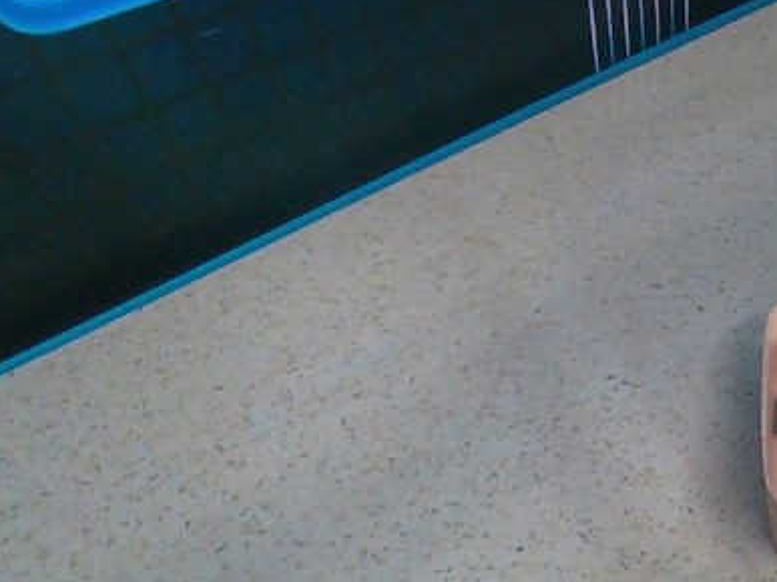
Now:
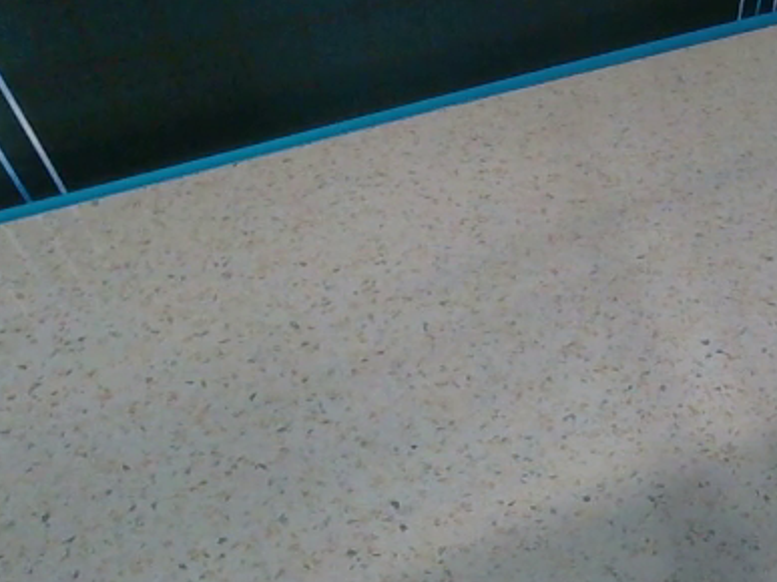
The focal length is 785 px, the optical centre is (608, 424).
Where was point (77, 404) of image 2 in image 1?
[18, 569]
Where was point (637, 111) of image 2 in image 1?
[513, 177]
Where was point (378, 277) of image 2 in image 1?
[292, 385]
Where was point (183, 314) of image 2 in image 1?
[110, 460]
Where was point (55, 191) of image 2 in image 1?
out of view
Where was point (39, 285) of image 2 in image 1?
out of view
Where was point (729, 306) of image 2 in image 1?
[627, 338]
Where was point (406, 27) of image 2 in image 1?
[280, 147]
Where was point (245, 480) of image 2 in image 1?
out of view
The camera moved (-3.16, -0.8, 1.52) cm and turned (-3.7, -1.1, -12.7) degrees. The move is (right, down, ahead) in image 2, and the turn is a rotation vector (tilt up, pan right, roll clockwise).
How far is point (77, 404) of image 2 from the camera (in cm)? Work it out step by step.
In image 1: (18, 569)
Lens distortion: too large to triangulate
Depth by eye ≈ 34.6 cm
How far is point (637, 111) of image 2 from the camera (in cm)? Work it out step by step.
In image 1: (513, 177)
Lens distortion: small
Corrected for the turn = (513, 177) rotated by (3.7, 1.1, 12.7) degrees = (590, 107)
Shift in x = 590 − 637 = -47 px
Pixels from centre = 590 − 608 = -18 px
Depth = (focal length × move right − pixels from centre × move ahead) / shift = (785 × (-3.16) − (-18) × 1.52) / (-47) = (-2480.6 − (-27.36)) / (-47) = -2453.24 / (-47) = 52.2 cm
